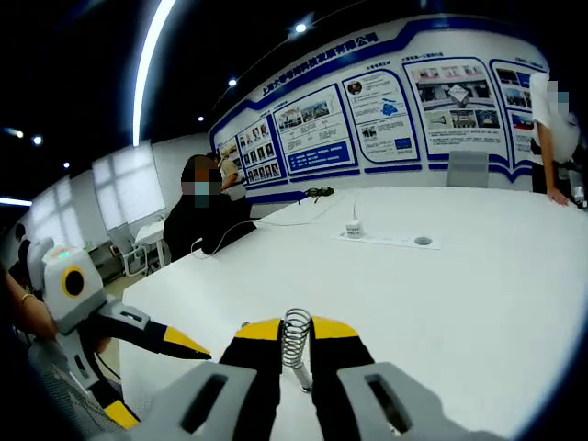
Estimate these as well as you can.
how far is the point at x=284, y=65 from the point at x=161, y=213 in real life
=> 12.7 ft
Measured from the camera, is the point at x=160, y=201 farther than the point at x=424, y=199? Yes or no?
=> yes
how far away is the point at x=161, y=213 from the camera in this shot
=> 11.8 ft
what is distance of the point at x=359, y=330 to the camera
=> 0.7 ft
